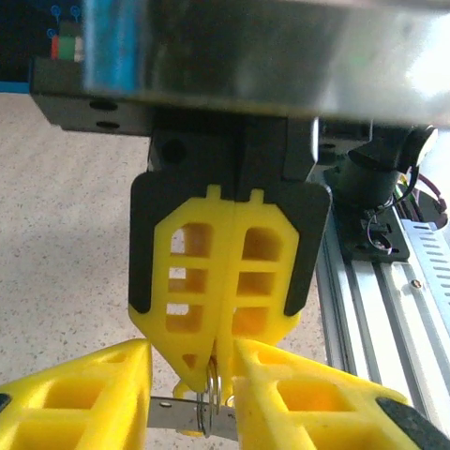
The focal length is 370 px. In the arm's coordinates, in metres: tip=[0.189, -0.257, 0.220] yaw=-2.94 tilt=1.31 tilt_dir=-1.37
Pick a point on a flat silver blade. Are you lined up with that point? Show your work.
Flat silver blade: at (168, 412)
Spot straight below the gripper: (192, 392)
Error right in the picture: about -0.008 m
Error up in the picture: about 0.002 m
Picture right, in the arm's axes = (cos(yaw), sin(yaw)) = (cos(-2.94), sin(-2.94)) = (-0.980, -0.200)
Picture up, in the arm's axes = (-sin(yaw), cos(yaw)) = (0.200, -0.980)
Move = error right * picture right + error up * picture up = -0.008 * (-0.980, -0.200) + 0.002 * (0.200, -0.980) = (0.008, 0.000) m
Target = tip + move = (0.189, -0.257) + (0.008, 0.000) = (0.197, -0.257) m
Length of the move = sqrt(0.008^2 + 0.000^2) = 0.008 m
Lined up (within 0.02 m)? 0.008 < 0.02, so yes
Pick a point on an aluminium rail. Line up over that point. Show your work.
Aluminium rail: at (405, 330)
Spot straight below the gripper: (192, 392)
Error right in the picture: about 0.193 m
Error up in the picture: about 0.136 m
Picture right, in the arm's axes = (cos(yaw), sin(yaw)) = (cos(-2.94), sin(-2.94)) = (-0.980, -0.200)
Picture up, in the arm's axes = (-sin(yaw), cos(yaw)) = (0.200, -0.980)
Move = error right * picture right + error up * picture up = 0.193 * (-0.980, -0.200) + 0.136 * (0.200, -0.980) = (-0.162, -0.172) m
Target = tip + move = (0.189, -0.257) + (-0.162, -0.172) = (0.027, -0.429) m
Length of the move = sqrt((-0.162)^2 + (-0.172)^2) = 0.236 m
Lined up before moving (within 0.02 m)? 0.236 >= 0.02, so no
